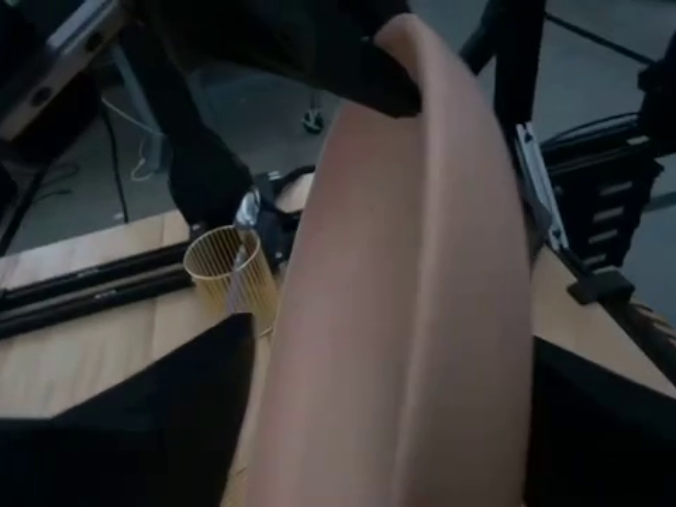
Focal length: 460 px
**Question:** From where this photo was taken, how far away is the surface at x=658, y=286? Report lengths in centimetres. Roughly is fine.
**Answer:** 151 cm, roughly.

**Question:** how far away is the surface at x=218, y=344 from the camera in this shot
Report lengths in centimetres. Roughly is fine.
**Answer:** Around 9 cm.

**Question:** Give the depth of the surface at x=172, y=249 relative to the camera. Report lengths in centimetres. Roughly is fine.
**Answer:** About 62 cm from the camera.

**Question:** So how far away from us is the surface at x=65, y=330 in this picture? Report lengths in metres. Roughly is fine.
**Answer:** Close to 0.56 m.

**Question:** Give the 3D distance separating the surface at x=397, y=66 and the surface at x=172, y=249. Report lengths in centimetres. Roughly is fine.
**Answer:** I'd say 55 cm.

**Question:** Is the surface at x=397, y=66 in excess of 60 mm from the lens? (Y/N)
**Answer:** Y

